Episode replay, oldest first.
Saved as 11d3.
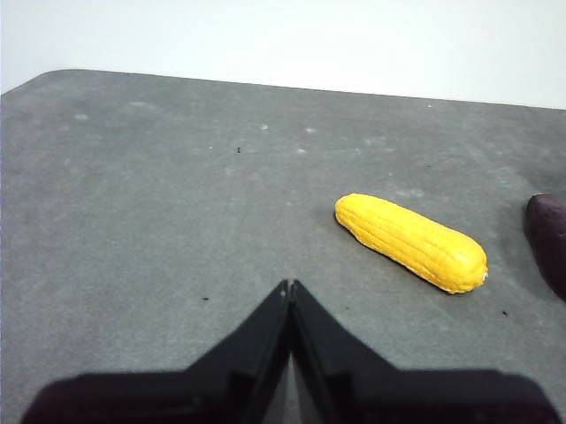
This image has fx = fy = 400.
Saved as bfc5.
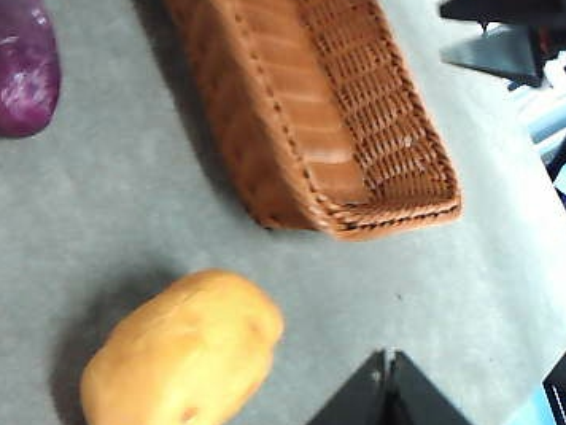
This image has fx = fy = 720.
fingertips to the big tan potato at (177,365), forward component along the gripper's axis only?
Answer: 109 mm
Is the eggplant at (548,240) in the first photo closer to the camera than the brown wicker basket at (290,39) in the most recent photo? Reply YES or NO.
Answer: YES
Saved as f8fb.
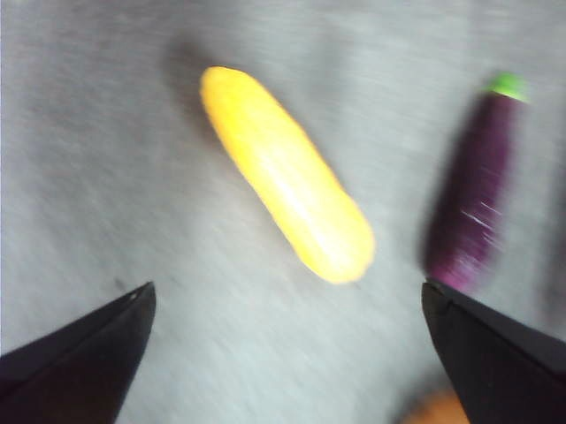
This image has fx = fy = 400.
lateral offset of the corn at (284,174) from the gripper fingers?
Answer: 2 mm left
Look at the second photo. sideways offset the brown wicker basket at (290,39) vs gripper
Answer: 70 mm left
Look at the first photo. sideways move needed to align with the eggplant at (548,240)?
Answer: 221 mm right
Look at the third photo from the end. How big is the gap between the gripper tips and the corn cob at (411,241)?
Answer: 200 mm
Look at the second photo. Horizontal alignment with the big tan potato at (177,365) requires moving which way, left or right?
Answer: left
